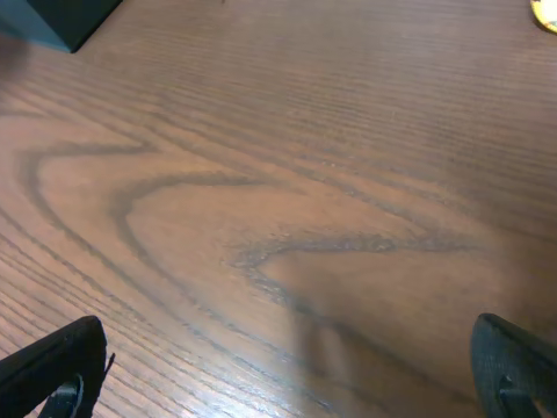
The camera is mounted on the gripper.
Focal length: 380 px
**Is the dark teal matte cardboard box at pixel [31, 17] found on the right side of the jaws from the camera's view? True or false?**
False

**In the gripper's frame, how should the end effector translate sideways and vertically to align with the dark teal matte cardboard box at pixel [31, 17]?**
Left by 202 millimetres; up by 85 millimetres

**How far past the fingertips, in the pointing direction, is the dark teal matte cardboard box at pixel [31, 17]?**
Roughly 260 millimetres

